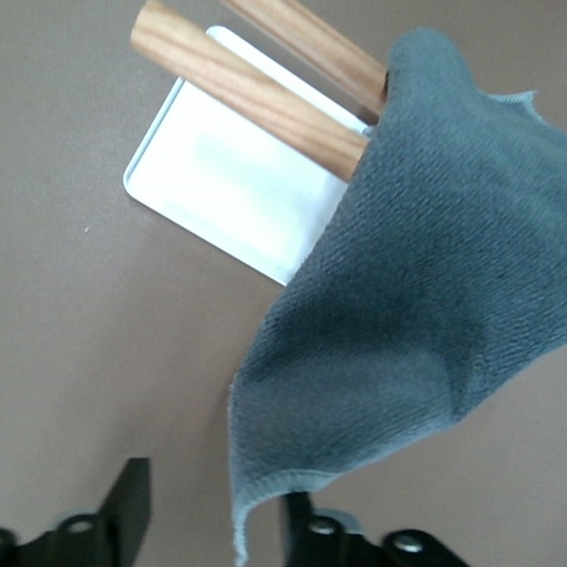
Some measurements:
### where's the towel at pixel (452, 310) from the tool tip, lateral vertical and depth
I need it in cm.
right: 7.5 centimeters, up: 6.1 centimeters and back: 0.9 centimeters

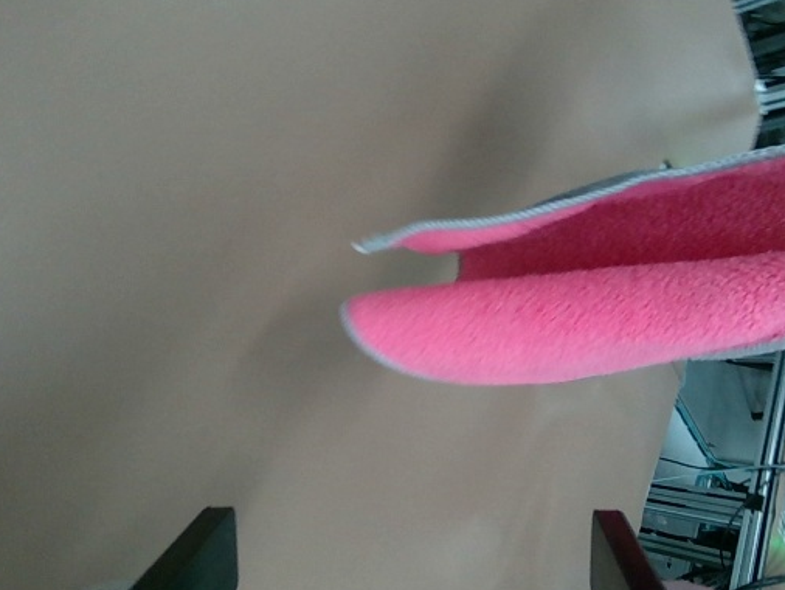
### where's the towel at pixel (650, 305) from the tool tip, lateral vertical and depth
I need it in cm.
right: 8.4 centimeters, up: 5.2 centimeters and forward: 6.6 centimeters

